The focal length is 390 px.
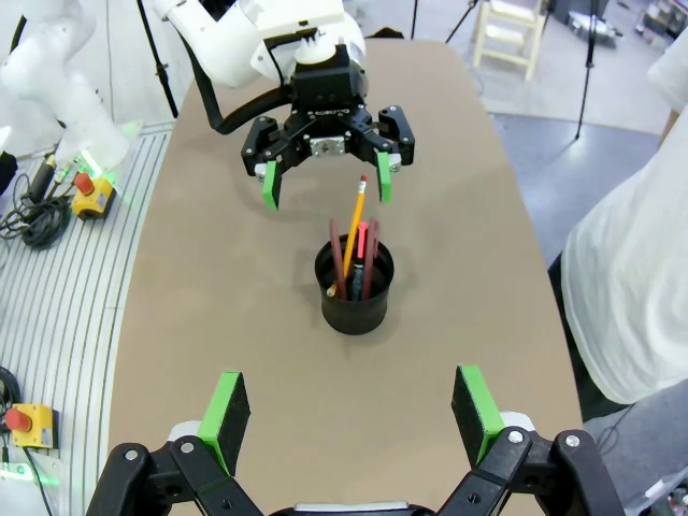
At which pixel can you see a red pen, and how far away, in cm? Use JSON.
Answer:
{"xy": [362, 251], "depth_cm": 42.3}

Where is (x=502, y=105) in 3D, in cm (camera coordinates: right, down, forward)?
(95.3, -99.2, 208.5)

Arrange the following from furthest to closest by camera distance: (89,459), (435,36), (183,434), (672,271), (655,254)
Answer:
1. (435,36)
2. (89,459)
3. (655,254)
4. (672,271)
5. (183,434)

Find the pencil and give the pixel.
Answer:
(354, 220)

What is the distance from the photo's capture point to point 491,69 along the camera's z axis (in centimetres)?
228.3

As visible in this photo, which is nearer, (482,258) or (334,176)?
(482,258)

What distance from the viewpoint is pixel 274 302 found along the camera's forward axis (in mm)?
496

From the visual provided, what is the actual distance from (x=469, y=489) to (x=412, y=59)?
0.873 metres

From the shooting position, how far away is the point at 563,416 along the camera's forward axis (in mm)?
407

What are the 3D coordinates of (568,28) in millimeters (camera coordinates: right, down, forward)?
(2132, -2306, 2776)

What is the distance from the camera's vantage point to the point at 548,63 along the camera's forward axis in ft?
7.770

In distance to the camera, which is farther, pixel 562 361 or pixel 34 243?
pixel 34 243

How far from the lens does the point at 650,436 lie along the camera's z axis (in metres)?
1.140

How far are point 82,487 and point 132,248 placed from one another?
467 mm

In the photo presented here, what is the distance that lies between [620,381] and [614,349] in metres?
0.059

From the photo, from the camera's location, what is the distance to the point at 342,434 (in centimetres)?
41.4

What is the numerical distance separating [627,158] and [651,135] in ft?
1.673

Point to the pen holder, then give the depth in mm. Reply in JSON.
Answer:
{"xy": [354, 288], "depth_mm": 435}

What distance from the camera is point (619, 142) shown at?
1.980 meters

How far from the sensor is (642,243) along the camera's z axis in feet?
1.363
